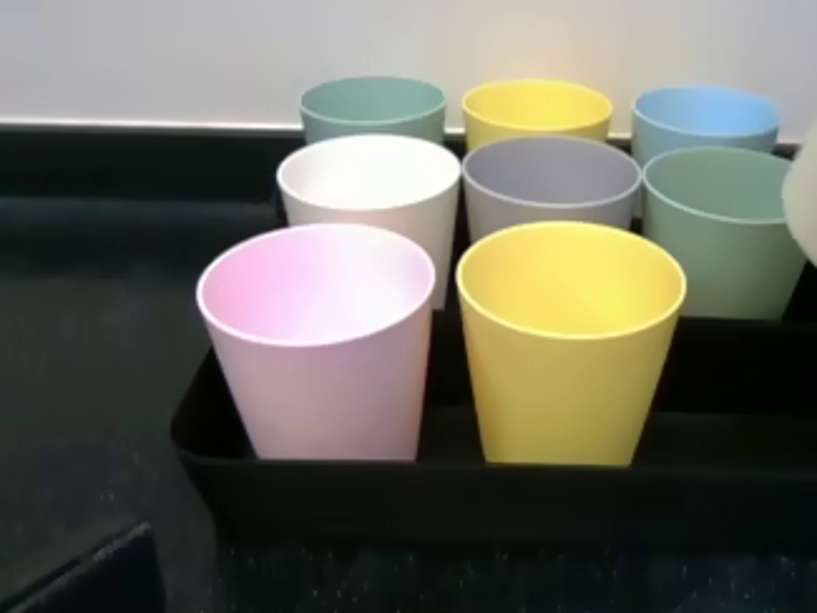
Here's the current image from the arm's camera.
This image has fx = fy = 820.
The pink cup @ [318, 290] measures 65 millimetres across.
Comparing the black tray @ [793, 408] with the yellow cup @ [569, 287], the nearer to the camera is the yellow cup.
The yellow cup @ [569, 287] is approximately 64 millimetres in width.
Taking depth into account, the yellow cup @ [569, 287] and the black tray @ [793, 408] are 119 millimetres apart.
